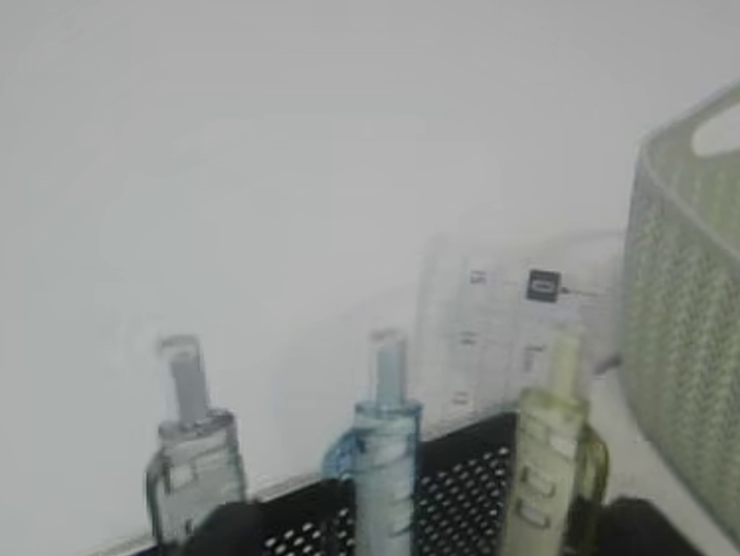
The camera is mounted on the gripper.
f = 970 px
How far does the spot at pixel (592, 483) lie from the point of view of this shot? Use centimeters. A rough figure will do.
About 15 centimeters
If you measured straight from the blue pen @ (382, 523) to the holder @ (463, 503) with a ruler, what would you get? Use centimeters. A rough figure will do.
About 2 centimeters
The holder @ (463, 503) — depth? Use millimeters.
About 166 millimeters
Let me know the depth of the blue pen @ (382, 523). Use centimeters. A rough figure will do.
About 15 centimeters
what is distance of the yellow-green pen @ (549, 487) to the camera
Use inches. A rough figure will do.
About 6 inches
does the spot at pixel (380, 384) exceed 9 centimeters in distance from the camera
Yes
